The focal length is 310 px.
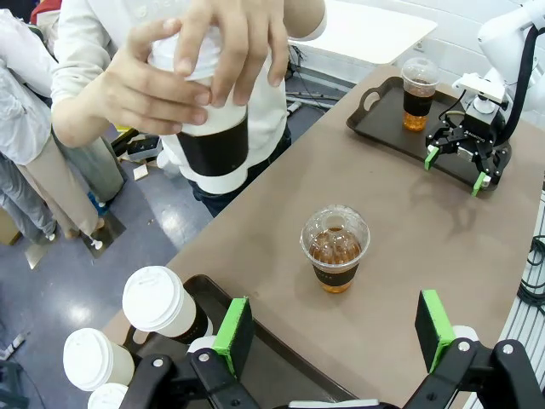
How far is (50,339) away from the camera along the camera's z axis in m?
1.461

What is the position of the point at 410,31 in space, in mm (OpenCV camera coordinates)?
(584, -752, 1071)

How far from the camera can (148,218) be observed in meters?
1.886

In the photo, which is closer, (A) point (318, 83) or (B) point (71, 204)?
(B) point (71, 204)

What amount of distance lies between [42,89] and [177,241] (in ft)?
3.768

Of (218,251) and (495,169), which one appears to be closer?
(495,169)

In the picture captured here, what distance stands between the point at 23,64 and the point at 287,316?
1572 millimetres

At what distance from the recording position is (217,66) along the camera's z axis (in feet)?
0.669

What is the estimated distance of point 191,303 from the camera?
412mm

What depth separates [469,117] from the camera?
42.2cm

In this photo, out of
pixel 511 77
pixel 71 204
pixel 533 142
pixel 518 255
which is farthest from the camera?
pixel 71 204

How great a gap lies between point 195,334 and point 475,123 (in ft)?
1.859

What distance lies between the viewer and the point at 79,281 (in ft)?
5.525

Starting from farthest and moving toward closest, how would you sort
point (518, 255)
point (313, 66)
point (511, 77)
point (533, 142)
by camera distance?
point (313, 66) > point (533, 142) > point (518, 255) > point (511, 77)

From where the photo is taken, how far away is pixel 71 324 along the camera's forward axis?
4.953 ft

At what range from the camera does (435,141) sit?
18.17 inches

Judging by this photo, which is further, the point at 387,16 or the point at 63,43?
the point at 387,16

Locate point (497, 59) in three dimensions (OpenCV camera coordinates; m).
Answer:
(0.395, -0.263, 0.391)

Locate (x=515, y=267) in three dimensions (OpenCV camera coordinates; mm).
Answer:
(463, 110, 451)

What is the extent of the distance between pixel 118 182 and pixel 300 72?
1730mm

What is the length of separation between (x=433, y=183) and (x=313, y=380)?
0.457 meters

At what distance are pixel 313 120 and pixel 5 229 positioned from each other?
2697mm

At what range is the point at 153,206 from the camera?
1940 mm
